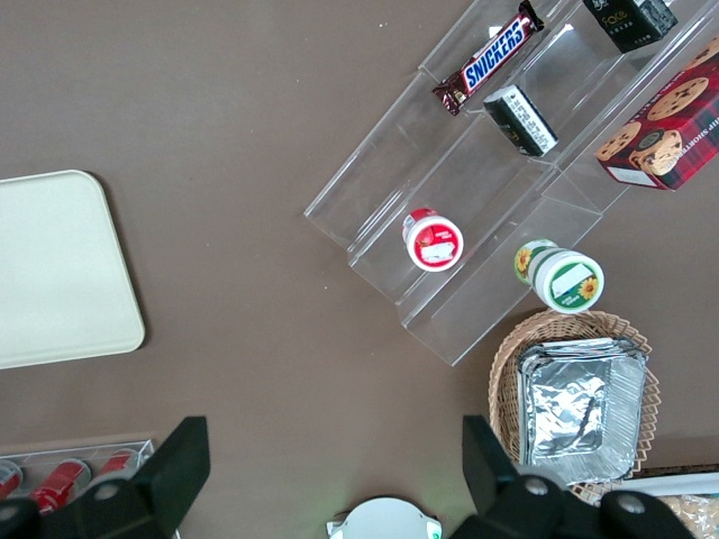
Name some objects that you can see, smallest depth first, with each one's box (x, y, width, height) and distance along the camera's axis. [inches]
- white round container: [528, 248, 76, 66]; 14.9 in
- white round container: [402, 208, 62, 64]; 15.4 in
- Snickers candy bar: [484, 85, 74, 72]; 16.1 in
- Snickers candy bar: [433, 0, 111, 116]; 18.2 in
- clear plastic tiered shelf: [306, 0, 413, 365]; 22.3 in
- foil-wrapped package: [518, 338, 129, 146]; 23.6 in
- wicker basket: [489, 310, 172, 193]; 24.4 in

